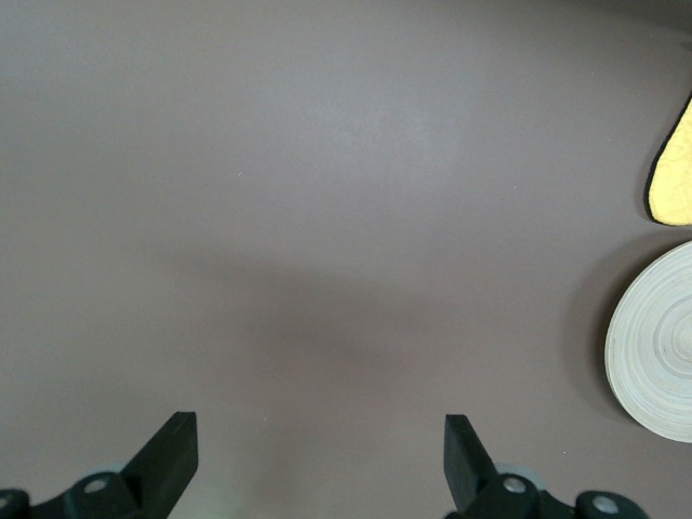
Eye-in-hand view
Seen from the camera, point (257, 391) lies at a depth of 62.0 cm.
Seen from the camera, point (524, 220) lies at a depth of 57.6 cm.
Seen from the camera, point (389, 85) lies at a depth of 54.5 cm.
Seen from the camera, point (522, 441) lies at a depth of 63.5 cm.
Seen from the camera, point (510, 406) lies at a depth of 62.5 cm.
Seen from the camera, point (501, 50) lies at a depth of 53.7 cm.
